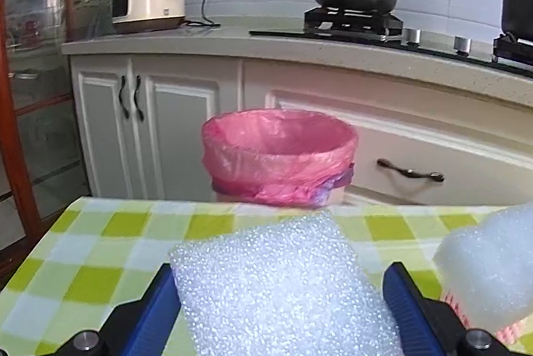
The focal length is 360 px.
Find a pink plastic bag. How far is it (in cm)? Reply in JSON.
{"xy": [267, 156], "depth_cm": 45.8}
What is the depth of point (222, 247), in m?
0.116
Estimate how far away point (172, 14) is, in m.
1.153
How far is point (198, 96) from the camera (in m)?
0.809
